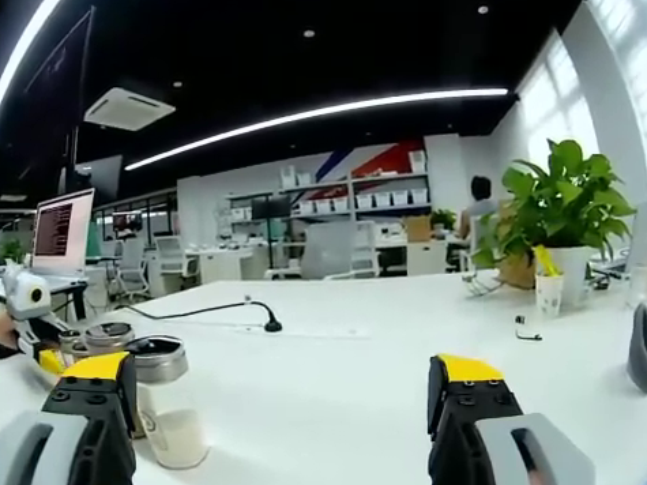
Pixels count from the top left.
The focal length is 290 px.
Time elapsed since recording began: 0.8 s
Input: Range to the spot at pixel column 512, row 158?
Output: It's roughly 3.71 meters from the lens.
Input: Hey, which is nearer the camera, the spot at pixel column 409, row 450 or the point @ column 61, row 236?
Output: The spot at pixel column 409, row 450 is closest.
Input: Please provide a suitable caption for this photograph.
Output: A two-fingered gripper with yellow tips faces a white table in a modern office.
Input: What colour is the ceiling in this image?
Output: The ceiling is black.
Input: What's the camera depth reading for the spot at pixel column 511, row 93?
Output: It's roughly 3.15 meters from the lens.
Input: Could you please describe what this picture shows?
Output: The picture shows a bright office with a white table in the foreground bearing glass jars, a black cable and a leafy potted plant, with shelves of white bins and a seated person in the background.
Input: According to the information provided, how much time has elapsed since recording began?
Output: 0.8 seconds
